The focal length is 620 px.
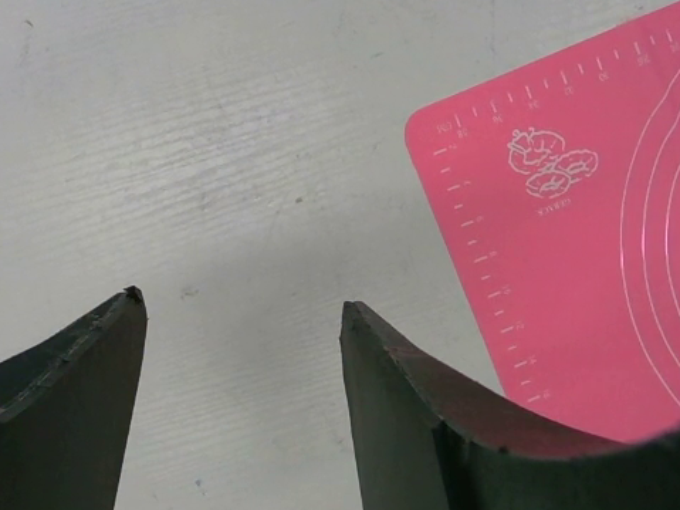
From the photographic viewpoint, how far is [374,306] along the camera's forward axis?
0.31 m

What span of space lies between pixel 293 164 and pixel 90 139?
0.10m

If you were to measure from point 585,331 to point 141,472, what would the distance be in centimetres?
23.7

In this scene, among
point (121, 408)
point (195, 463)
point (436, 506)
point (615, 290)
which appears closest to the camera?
point (436, 506)

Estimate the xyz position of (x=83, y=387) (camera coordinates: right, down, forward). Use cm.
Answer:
(-4.3, 2.2, 9.8)

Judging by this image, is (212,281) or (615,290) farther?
(615,290)

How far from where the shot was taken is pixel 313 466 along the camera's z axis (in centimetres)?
31.6

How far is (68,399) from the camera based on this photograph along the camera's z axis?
0.09m

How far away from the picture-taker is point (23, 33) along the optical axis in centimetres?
27.9

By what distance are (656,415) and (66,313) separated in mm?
306

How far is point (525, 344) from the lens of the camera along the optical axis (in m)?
0.33

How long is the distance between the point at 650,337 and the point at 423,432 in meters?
0.30

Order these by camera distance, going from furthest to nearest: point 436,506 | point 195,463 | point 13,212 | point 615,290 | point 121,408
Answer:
1. point 615,290
2. point 195,463
3. point 13,212
4. point 121,408
5. point 436,506

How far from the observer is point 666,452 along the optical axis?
37mm

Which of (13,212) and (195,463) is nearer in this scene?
(13,212)

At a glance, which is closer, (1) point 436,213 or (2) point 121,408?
(2) point 121,408

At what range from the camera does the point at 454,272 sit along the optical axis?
0.32 metres

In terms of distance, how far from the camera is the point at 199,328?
0.992 feet

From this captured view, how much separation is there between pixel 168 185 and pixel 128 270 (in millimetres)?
47

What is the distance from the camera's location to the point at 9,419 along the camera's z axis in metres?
0.07

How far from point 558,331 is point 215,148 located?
0.20 meters

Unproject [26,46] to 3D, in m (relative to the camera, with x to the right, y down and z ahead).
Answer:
(-0.153, -0.102, 0.280)

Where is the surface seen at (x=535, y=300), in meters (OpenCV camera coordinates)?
(0.097, 0.023, 0.326)
